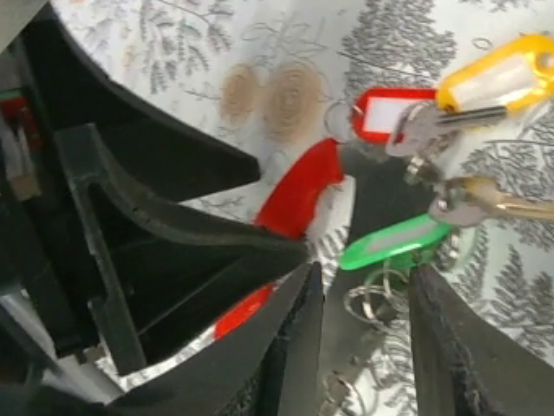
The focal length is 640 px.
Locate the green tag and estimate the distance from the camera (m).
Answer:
(397, 241), 0.219 m

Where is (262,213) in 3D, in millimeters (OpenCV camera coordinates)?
(-6, 3, 299)

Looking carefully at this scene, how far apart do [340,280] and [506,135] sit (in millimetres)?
91

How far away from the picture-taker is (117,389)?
1.262 feet

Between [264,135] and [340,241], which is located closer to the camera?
[340,241]

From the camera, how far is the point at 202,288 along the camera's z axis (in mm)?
245

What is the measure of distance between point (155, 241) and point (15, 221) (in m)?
0.043

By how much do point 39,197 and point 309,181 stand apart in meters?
0.112

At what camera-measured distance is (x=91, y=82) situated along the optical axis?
0.795 feet

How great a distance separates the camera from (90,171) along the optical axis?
0.586 feet

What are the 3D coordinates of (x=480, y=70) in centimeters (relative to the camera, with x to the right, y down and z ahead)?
(7.0, -4.7, 21.2)

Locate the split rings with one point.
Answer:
[367, 298]

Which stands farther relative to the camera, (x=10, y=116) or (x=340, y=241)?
(x=340, y=241)

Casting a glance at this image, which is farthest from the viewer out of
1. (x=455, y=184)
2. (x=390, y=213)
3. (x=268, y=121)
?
(x=268, y=121)

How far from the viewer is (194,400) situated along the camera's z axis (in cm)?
7.5

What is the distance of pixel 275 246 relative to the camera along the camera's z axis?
0.826ft

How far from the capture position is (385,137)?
25.0 centimetres

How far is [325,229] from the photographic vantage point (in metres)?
0.274

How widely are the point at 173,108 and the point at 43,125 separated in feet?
0.556
